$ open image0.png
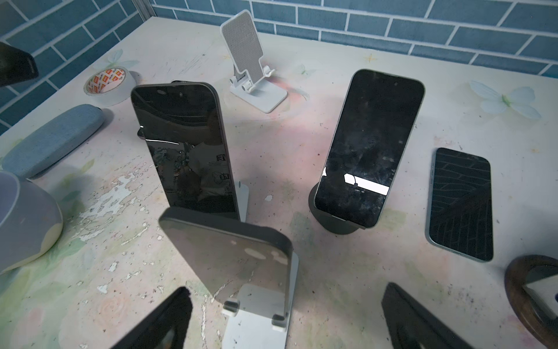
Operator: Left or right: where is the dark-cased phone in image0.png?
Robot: right
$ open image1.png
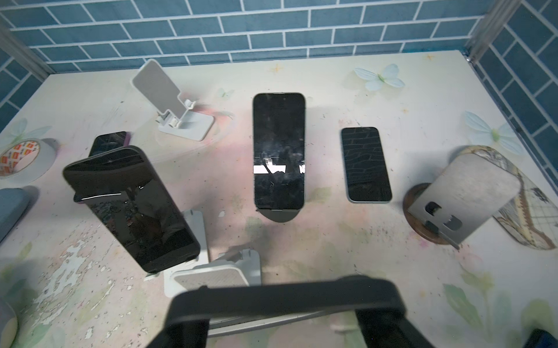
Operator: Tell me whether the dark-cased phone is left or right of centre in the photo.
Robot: left
